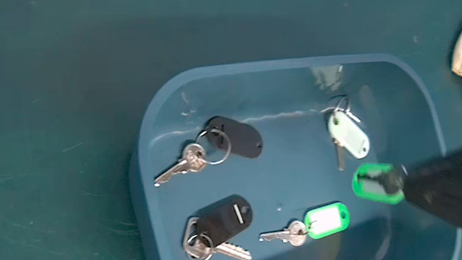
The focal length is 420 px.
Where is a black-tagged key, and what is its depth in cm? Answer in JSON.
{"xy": [224, 217], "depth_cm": 28.8}
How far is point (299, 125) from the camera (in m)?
0.336
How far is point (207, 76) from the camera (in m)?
0.237
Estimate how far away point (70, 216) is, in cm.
24.6
